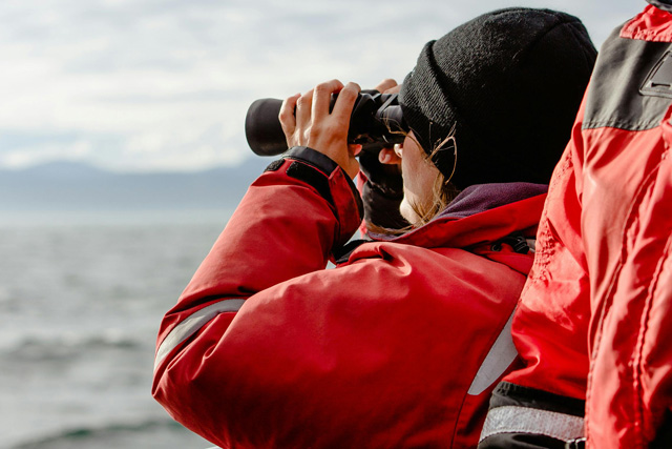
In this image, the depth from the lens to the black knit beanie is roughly 3.9ft.
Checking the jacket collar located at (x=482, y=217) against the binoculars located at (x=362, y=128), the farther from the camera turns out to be the binoculars.
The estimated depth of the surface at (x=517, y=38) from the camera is 4.0ft.
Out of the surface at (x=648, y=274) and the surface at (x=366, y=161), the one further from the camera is the surface at (x=366, y=161).
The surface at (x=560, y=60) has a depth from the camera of 3.9ft.
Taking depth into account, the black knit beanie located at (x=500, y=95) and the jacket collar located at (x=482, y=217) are 0.5ft apart.
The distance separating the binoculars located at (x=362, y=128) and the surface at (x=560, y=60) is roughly 0.9ft.
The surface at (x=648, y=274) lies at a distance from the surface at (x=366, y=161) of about 2.5ft.
